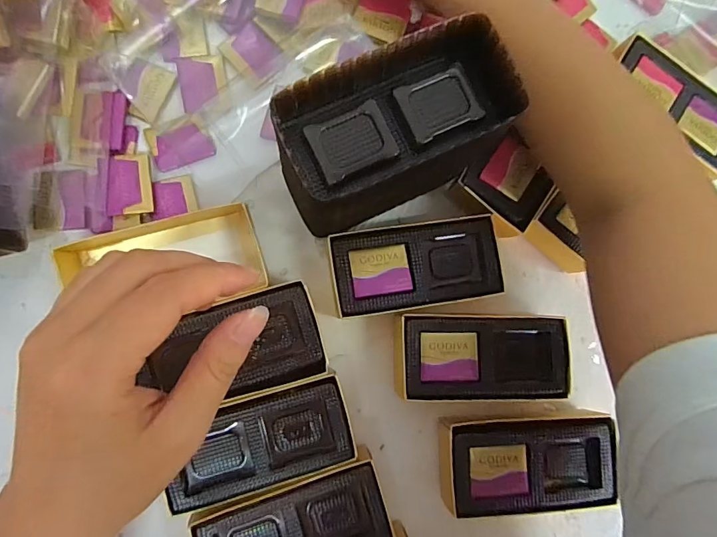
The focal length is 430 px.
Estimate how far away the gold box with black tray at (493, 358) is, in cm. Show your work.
Edges: (394, 358), (570, 358)
Actual span ≈ 12.1 cm
Apparent span = 570 - 394 = 176 px
Distance = focal length × actual span / apparent span = 430 × 12.1 / 176 = 29.6 cm
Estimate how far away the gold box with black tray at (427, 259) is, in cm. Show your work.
Edges: (332, 278), (498, 253)
Actual span ≈ 11.7 cm
Apparent span = √((498 - 332)² + (278 - 253)²) = 168 px
Distance = focal length × actual span / apparent span = 430 × 11.7 / 168 = 29.9 cm
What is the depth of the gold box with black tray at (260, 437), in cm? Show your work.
Edges: (165, 490), (351, 430)
Actual span ≈ 12.5 cm
Apparent span = √((351 - 165)² + (490 - 430)²) = 195 px
Distance = focal length × actual span / apparent span = 430 × 12.5 / 195 = 27.6 cm
